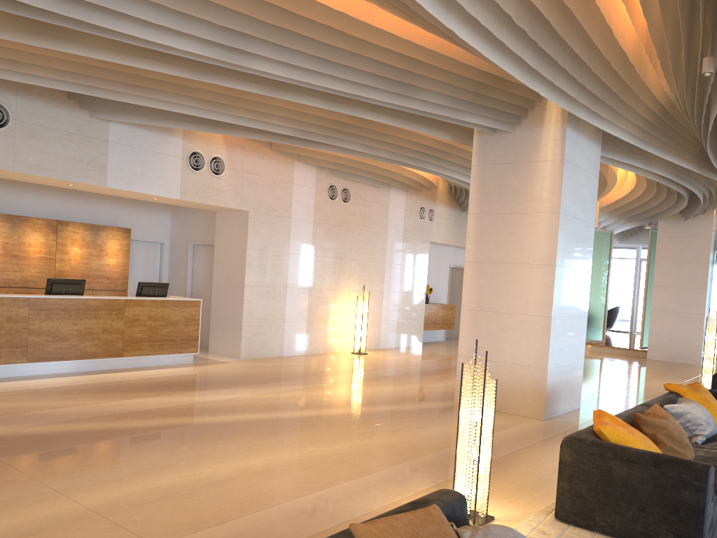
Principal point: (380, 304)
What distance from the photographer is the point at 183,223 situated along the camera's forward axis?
12272 millimetres

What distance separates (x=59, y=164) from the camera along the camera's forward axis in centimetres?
821

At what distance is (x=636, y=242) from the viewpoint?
75.1 ft

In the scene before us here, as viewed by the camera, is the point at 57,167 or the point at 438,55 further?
the point at 57,167

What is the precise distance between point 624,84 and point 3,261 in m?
9.31

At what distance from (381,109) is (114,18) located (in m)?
3.28

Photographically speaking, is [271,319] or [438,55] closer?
[438,55]

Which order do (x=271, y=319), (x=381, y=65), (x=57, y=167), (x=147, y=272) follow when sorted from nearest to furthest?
1. (x=381, y=65)
2. (x=57, y=167)
3. (x=271, y=319)
4. (x=147, y=272)

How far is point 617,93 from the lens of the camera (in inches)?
266

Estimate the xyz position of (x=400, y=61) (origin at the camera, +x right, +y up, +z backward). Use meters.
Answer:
(0.21, 2.50, -6.39)

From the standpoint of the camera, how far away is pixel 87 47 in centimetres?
594

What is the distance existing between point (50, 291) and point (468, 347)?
579 cm

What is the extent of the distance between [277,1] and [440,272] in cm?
1195

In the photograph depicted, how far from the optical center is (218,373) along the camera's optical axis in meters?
9.34

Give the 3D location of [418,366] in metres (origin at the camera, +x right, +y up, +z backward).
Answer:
(0.71, -1.15, -11.55)

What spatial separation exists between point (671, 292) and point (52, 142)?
545 inches

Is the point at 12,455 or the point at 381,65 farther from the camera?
the point at 381,65

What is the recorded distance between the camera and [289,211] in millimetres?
11554

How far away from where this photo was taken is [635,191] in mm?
14399

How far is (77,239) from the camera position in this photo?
35.1 feet

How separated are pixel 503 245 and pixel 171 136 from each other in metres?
5.34

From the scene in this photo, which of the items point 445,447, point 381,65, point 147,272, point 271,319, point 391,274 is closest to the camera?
point 445,447

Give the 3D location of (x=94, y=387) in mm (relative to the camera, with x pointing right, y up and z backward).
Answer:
(-3538, -1017, -7687)
